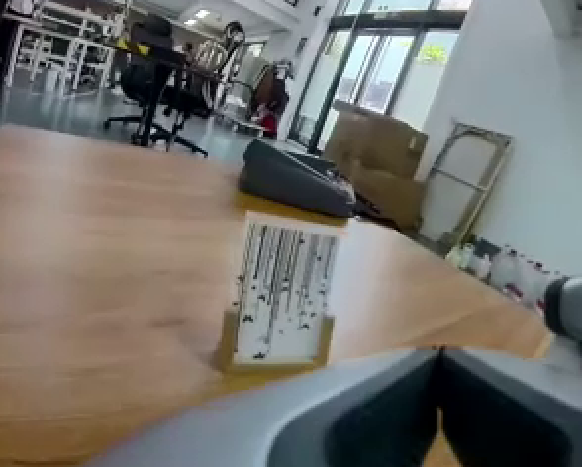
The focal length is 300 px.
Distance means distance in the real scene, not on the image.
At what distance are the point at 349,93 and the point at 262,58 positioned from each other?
2.603 m

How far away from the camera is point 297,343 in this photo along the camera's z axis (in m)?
0.309

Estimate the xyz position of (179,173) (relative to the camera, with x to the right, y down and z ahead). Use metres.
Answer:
(-0.283, -0.143, 0.790)

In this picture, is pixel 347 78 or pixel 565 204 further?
pixel 347 78

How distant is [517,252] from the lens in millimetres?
2093

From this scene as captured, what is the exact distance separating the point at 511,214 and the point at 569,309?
2747mm

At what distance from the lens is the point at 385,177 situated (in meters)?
2.522

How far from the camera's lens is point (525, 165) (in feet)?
6.579

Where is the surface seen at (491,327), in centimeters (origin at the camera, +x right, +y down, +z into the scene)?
(33.7, 18.2, 44.1)

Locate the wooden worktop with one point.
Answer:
(10, 268)

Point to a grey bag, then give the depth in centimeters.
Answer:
(295, 173), 78.6 centimeters

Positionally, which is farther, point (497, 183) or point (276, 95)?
point (276, 95)

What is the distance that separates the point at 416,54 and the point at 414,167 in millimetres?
1927

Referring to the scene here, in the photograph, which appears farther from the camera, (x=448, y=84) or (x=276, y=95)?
(x=276, y=95)

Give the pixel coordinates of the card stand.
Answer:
[280,293]

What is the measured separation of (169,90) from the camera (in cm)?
237.8

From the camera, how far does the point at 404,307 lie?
1.522 feet

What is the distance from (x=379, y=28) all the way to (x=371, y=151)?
2.711 meters

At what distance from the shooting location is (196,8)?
201.72 inches

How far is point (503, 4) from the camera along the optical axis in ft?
6.686
